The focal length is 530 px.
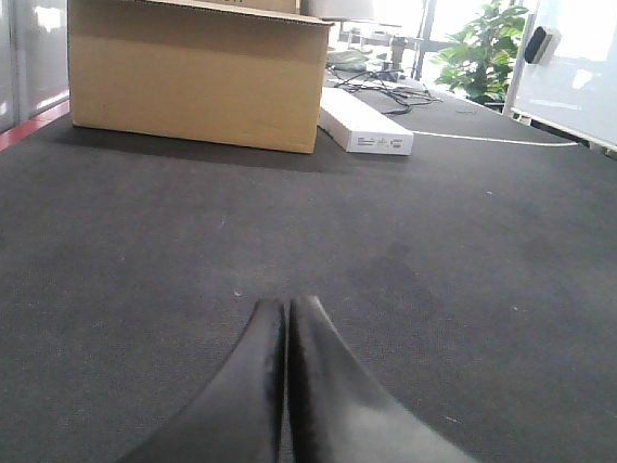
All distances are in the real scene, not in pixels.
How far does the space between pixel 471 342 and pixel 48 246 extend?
40.7 centimetres

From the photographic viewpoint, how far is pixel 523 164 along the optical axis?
1.151 metres

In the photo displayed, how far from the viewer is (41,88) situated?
3.538 feet

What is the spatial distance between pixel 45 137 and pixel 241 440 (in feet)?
3.046

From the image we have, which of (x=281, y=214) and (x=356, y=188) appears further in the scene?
(x=356, y=188)

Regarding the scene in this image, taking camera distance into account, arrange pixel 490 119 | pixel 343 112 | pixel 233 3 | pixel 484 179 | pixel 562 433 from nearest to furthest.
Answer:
pixel 562 433, pixel 233 3, pixel 484 179, pixel 343 112, pixel 490 119

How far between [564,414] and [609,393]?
60 mm

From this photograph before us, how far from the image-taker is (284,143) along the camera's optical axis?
0.982m

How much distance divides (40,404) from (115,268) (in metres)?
0.184

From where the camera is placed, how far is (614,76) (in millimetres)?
1358

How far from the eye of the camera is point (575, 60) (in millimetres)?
1518

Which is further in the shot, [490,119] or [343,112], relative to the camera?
[490,119]

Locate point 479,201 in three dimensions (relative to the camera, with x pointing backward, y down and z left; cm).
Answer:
(-86.3, -4.9, -27.2)

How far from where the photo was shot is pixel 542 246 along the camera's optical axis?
28.06 inches

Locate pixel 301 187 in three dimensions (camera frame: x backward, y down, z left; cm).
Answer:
(-81.0, -6.8, 0.9)

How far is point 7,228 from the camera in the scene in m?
0.551

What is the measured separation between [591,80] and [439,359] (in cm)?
129.5

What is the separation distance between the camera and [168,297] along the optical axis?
1.538ft

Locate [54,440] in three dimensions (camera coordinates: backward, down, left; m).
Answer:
(-0.312, 0.120, 0.146)

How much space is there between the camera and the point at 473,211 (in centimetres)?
81.0

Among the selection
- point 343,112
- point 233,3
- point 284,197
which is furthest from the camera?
point 343,112

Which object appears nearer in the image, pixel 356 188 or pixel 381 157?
pixel 356 188

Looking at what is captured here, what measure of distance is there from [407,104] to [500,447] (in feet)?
4.945
